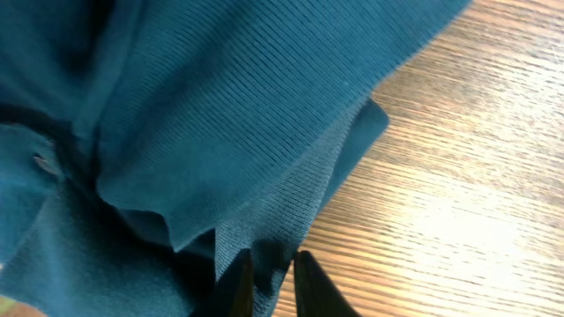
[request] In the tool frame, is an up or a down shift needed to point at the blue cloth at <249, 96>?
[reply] Up.
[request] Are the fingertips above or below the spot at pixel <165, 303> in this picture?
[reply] Above.
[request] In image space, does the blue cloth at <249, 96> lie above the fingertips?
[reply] Yes.
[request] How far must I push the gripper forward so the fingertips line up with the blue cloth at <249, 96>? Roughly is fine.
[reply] 1 cm.
